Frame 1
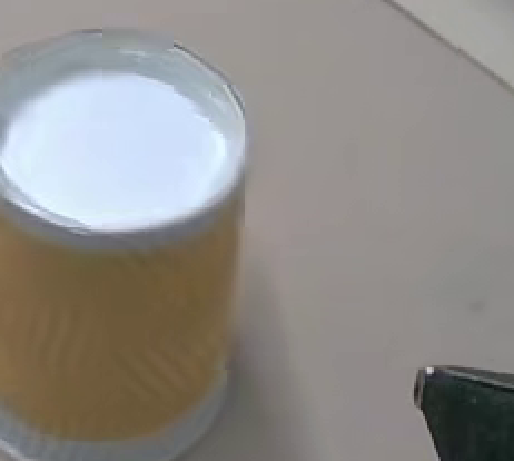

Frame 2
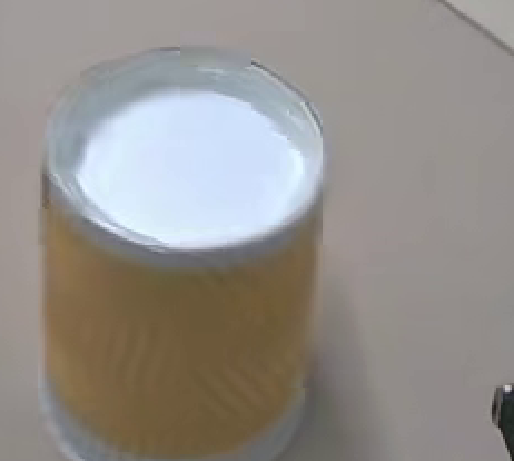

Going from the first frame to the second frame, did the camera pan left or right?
left

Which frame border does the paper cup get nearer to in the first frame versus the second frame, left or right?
left

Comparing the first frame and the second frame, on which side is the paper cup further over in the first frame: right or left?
left

